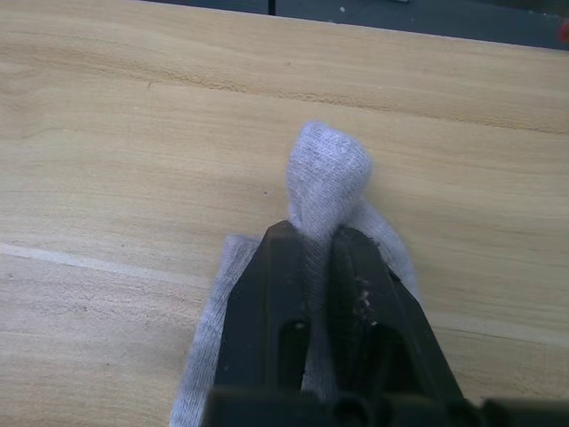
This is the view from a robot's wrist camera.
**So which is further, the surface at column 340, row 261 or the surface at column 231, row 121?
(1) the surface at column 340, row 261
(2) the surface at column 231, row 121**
(2)

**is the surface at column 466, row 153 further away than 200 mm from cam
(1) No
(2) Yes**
(1)

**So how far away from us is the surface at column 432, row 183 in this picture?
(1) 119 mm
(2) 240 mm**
(1)

